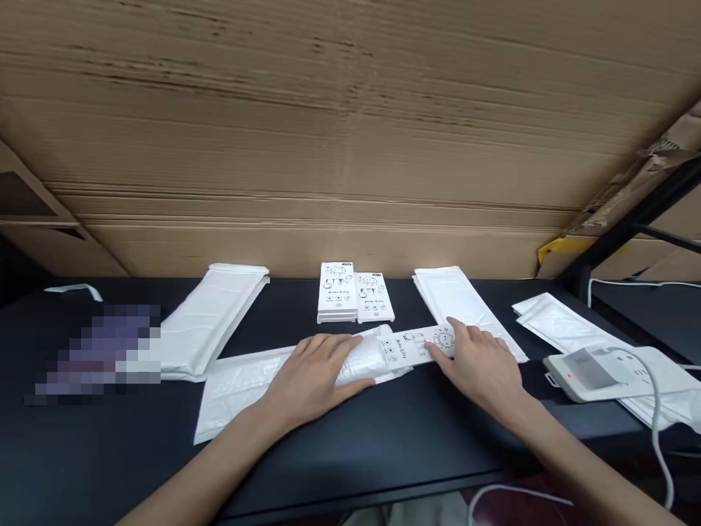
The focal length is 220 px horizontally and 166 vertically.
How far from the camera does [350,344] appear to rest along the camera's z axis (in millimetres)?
308

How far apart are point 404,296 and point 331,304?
0.215m

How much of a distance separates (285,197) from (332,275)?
204 millimetres

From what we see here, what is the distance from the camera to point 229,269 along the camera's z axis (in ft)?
1.530

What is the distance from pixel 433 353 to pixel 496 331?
14.0cm

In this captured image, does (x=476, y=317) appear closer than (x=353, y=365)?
No

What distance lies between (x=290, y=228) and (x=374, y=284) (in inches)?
8.79

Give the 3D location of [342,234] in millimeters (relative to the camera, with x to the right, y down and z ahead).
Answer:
(-15, -75, 447)

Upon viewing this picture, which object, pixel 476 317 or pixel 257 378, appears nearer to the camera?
pixel 257 378

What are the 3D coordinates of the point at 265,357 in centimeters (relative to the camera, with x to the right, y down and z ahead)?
(-11.8, 17.5, 33.9)

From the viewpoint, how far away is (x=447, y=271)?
19.12 inches

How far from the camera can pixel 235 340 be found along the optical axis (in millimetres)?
378

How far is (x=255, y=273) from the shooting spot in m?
0.464

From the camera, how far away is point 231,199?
38.9 centimetres

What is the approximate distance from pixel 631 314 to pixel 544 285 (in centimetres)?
18.9

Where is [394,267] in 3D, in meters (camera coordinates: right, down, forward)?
(0.105, 0.015, 0.515)

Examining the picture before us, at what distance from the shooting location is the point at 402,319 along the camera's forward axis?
495 mm

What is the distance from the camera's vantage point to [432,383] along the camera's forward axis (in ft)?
1.041

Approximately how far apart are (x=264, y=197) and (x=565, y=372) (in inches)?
23.32

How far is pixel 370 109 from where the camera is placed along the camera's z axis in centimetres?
29.5
